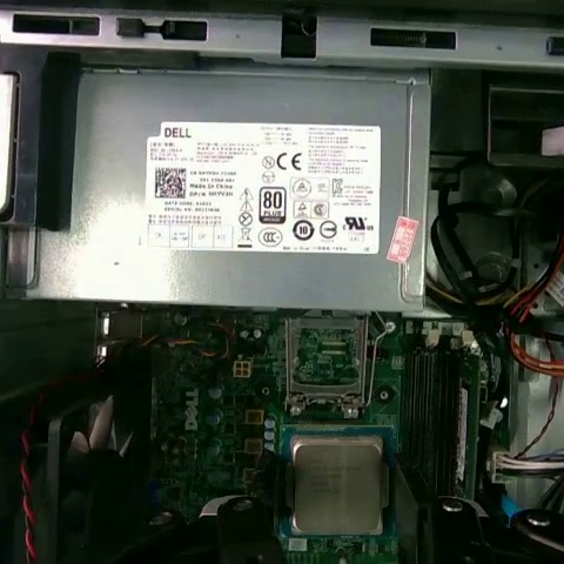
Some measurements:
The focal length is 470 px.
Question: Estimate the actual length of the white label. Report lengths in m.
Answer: 0.078 meters

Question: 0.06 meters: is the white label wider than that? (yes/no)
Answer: no

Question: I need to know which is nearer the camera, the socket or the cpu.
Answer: the cpu

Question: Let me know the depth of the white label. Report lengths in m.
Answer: 0.155 meters

